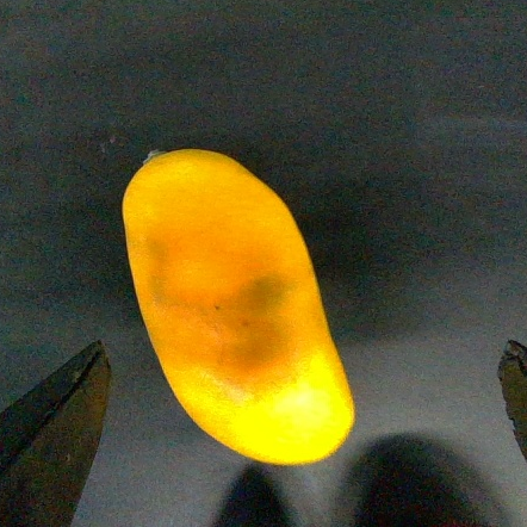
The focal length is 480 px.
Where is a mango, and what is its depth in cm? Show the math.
Pixel: (230, 299)
Endpoints: (149, 334), (316, 283)
Size in the image = sqrt((316 - 149)^2 + (334 - 283)^2) = 175 px
Physical size ≈ 5.8 cm
Distance = focal length * physical size / size in the image = 480 * 5.8 / 175 = 15.9 cm
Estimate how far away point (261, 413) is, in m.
0.15
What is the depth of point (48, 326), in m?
0.21
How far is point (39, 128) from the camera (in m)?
0.22
